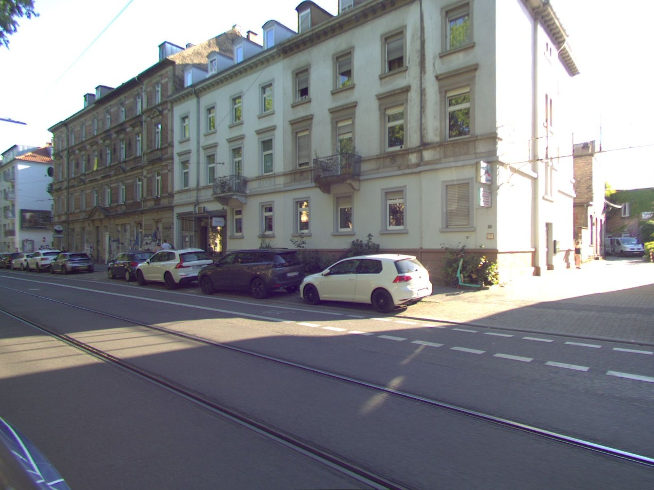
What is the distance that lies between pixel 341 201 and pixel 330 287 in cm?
901

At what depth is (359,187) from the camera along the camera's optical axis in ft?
62.4

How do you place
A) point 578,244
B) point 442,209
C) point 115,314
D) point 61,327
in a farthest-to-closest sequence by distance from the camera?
1. point 578,244
2. point 442,209
3. point 115,314
4. point 61,327

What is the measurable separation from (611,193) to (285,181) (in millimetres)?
42696

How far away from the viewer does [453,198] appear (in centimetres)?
1597

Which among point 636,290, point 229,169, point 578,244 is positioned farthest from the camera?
point 578,244

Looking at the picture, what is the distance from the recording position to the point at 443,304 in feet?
36.5

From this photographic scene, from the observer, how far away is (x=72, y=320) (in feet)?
29.5

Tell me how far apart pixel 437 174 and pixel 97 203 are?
119ft

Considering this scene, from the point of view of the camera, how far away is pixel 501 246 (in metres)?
14.9

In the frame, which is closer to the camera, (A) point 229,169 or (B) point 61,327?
(B) point 61,327

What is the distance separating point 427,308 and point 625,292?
671 centimetres

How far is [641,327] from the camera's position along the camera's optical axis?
763 cm

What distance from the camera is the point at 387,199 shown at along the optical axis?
1825 centimetres

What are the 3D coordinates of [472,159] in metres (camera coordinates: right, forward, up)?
(5.51, 15.12, 3.13)

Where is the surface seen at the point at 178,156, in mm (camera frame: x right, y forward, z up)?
(-10752, 30161, 6248)

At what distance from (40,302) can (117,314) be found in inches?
167

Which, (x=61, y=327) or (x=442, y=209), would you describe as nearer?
(x=61, y=327)

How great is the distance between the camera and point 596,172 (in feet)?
111

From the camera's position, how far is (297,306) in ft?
40.9

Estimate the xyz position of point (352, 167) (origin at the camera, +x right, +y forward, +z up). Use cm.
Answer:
(122, 1931, 358)

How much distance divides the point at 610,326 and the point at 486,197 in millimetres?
7551
